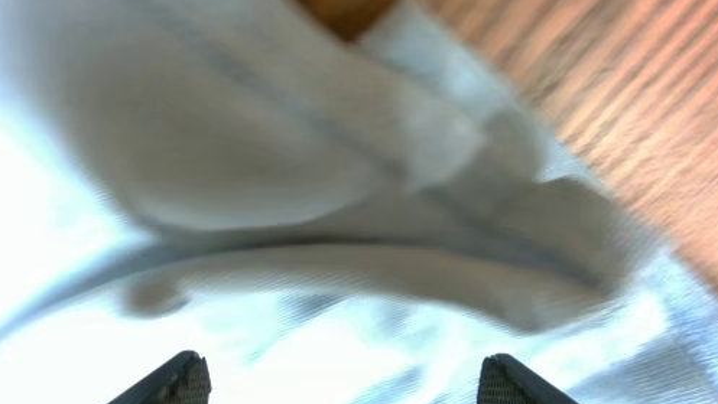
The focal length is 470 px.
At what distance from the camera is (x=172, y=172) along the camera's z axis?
101mm

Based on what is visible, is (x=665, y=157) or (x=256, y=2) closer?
(x=256, y=2)

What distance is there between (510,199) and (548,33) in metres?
0.04

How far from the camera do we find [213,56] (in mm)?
92

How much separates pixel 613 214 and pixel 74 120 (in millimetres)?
124

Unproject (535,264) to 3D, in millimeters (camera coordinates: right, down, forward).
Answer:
(43, 15, 116)

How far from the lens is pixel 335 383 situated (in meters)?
0.14

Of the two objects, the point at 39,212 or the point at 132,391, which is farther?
the point at 39,212

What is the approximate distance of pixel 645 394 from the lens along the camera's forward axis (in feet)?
0.44

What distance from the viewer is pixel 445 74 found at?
0.318 feet

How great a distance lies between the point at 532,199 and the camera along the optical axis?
0.11 meters

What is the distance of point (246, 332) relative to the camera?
4.85 inches

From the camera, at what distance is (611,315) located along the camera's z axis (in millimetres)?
124

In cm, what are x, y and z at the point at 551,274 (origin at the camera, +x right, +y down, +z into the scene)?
(4.7, 1.8, 11.7)

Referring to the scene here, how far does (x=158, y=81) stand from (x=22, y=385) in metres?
0.10

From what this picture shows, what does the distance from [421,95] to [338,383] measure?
86 millimetres

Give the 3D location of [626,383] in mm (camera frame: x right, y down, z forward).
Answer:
(76, 51, 134)

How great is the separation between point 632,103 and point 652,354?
0.07m

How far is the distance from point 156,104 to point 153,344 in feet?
0.22

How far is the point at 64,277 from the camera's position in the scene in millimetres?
114
